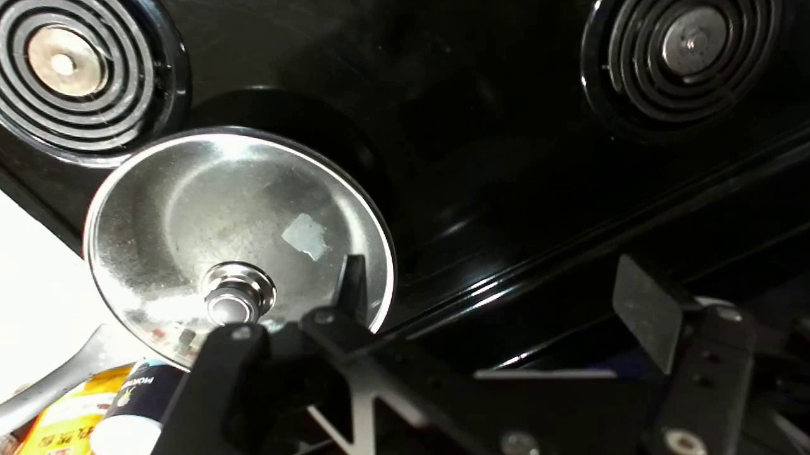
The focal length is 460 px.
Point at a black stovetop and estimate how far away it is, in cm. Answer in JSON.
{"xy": [428, 89], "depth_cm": 42.6}
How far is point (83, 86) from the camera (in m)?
0.395
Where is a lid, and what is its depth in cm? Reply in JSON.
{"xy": [231, 217], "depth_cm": 44.6}
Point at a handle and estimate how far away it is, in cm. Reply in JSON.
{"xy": [97, 357], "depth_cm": 44.9}
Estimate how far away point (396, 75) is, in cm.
41.8
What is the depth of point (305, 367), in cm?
11.2
